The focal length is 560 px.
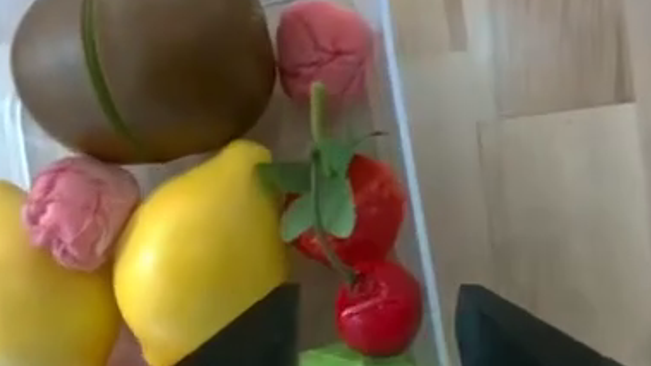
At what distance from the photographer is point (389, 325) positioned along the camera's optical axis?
0.13 m

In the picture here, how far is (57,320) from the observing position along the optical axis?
137 mm

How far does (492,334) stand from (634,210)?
0.09 meters

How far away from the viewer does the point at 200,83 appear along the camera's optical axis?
0.13 m

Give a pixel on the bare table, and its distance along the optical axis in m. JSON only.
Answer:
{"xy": [610, 107], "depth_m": 0.153}

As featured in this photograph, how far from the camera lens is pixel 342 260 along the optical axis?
133 mm

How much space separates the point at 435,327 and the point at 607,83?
0.274 ft

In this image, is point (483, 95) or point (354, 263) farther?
point (483, 95)

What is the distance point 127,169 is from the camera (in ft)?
0.49

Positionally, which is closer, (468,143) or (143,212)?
(143,212)

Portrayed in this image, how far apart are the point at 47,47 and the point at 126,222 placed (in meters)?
0.04

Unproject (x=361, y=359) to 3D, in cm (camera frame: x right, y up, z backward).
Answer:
(0.9, -4.2, -13.0)

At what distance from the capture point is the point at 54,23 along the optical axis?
129mm

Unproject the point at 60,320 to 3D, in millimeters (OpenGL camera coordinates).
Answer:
(-65, -34, -137)

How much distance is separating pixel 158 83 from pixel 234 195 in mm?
30

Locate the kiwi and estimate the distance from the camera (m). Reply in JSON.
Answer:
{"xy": [143, 55], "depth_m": 0.125}

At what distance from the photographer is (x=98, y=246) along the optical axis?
0.13 m

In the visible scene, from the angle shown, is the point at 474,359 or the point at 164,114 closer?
the point at 474,359

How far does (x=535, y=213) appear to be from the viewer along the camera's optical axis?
0.508ft

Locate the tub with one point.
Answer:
[407, 212]
